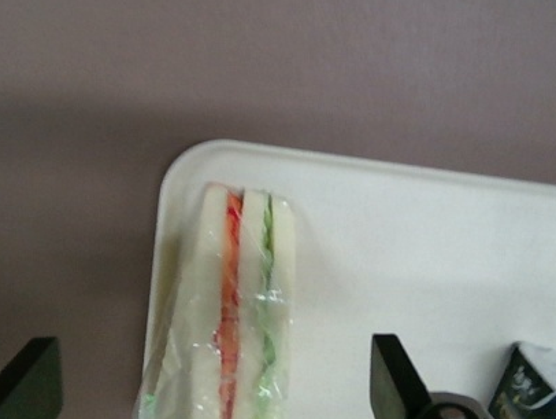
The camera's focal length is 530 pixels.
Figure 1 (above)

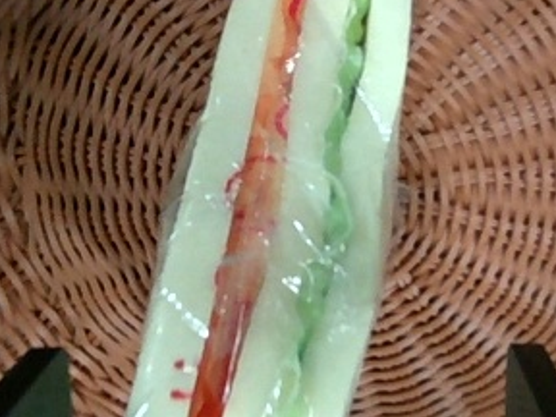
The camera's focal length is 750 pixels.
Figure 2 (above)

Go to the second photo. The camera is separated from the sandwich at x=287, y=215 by 17.2cm.
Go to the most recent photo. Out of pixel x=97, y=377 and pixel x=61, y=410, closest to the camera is pixel x=61, y=410.
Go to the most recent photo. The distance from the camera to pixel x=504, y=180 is 23.7cm.
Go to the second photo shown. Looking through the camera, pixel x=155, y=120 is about 26.0cm away.
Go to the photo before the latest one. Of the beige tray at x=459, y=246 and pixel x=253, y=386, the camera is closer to pixel x=253, y=386.
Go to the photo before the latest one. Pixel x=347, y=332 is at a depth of 31.2cm.
